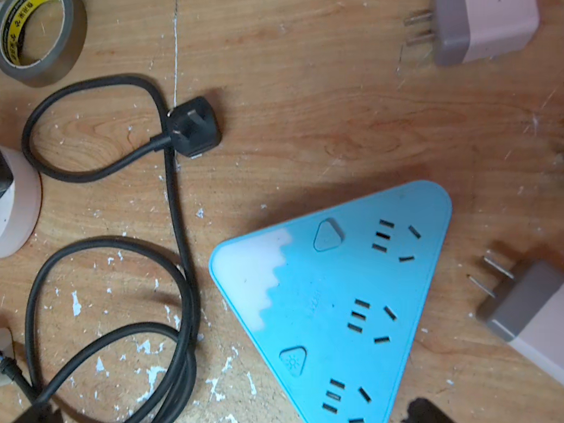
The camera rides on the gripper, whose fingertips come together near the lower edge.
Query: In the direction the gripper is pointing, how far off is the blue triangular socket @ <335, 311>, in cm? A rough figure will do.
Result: About 9 cm, forward only.
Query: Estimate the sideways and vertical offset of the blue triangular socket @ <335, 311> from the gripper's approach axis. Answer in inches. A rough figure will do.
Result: Shift 2 in to the right and 2 in down.
